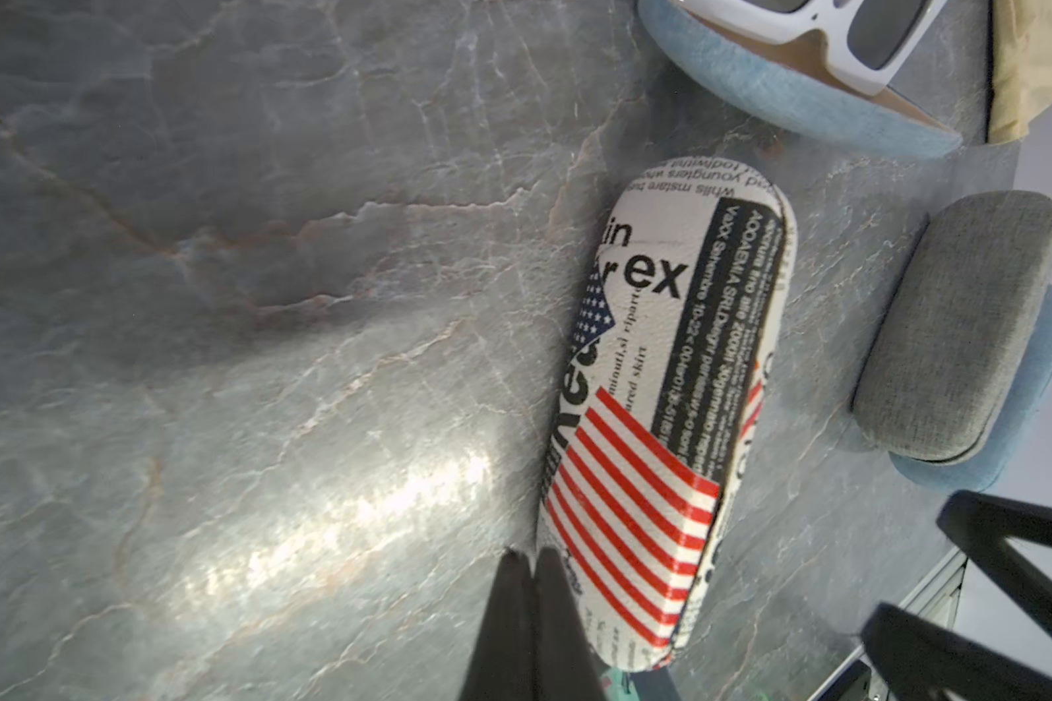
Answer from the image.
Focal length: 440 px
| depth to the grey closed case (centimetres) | 25.1 |
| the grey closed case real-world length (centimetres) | 15.6 |
